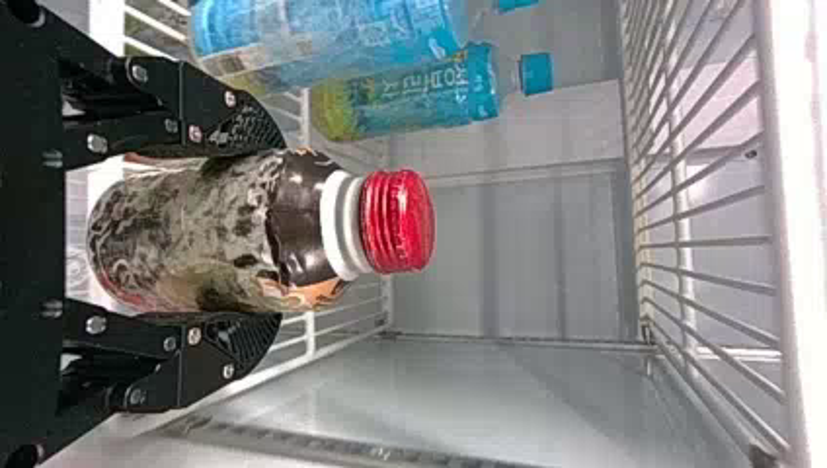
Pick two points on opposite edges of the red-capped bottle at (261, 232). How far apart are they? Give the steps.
Physical size ≈ 5.5 cm
Opposite edges: (261, 151), (261, 311)
Size in the image = 311 - 151 = 160 px
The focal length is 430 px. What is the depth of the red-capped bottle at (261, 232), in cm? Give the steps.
Depth = focal length · physical size / size in the image = 430 · 5.5 / 160 = 14.8 cm
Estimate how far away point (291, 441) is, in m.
0.210
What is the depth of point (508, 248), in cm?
49.3
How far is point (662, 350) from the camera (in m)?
0.355
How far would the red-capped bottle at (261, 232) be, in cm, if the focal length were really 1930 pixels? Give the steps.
Depth = focal length · physical size / size in the image = 1930 · 5.5 / 160 = 66.3 cm
